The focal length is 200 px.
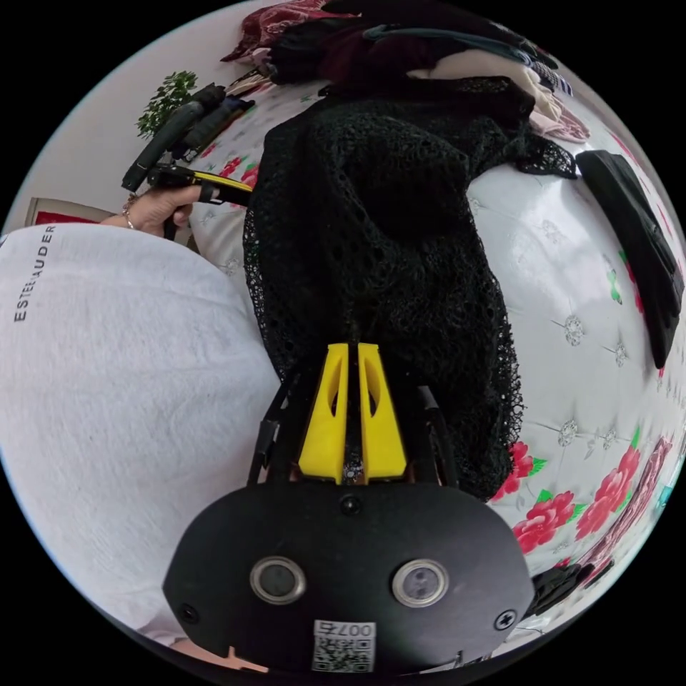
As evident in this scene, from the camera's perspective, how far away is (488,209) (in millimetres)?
155
